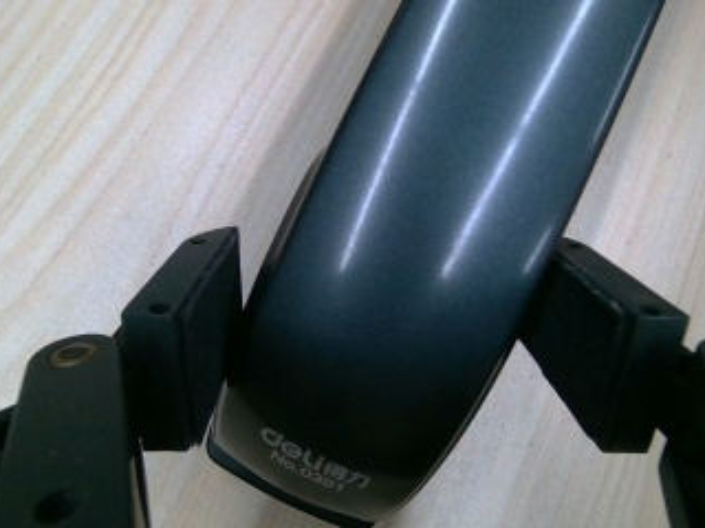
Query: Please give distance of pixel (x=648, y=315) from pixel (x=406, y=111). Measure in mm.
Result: Around 49 mm.
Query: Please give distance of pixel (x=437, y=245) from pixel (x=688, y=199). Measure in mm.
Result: Around 121 mm.
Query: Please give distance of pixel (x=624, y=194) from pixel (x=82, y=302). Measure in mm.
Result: Around 167 mm.
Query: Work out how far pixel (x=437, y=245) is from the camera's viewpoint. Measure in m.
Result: Looks like 0.081 m.
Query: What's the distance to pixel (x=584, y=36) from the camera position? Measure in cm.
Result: Close to 8.1 cm.
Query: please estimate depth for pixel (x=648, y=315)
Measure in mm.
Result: 70 mm.
